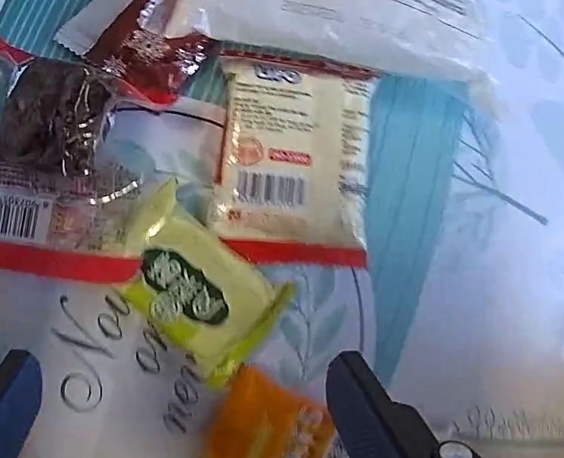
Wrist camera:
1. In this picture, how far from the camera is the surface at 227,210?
around 17.0 cm
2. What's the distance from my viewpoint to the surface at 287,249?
around 18.0 cm
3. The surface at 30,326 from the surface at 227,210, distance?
around 8.7 cm
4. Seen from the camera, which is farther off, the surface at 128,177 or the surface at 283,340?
the surface at 283,340
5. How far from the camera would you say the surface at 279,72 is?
around 17.1 cm
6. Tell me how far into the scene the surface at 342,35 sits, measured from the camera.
around 15.3 cm
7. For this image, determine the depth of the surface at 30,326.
around 15.3 cm
